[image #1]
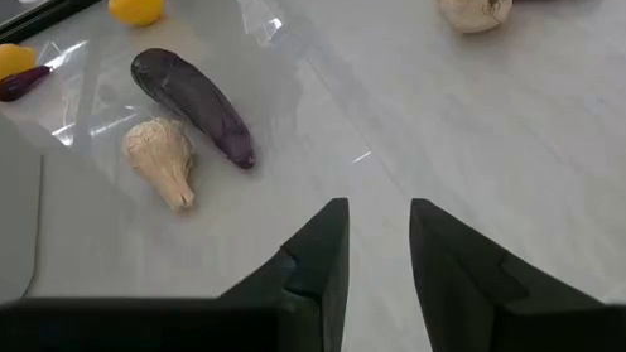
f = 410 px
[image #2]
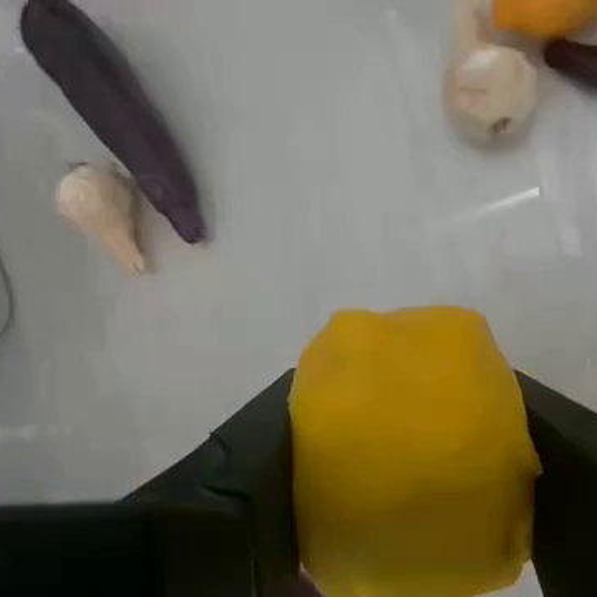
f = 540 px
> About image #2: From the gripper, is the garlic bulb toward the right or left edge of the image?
left
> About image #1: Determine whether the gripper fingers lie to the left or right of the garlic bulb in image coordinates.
right
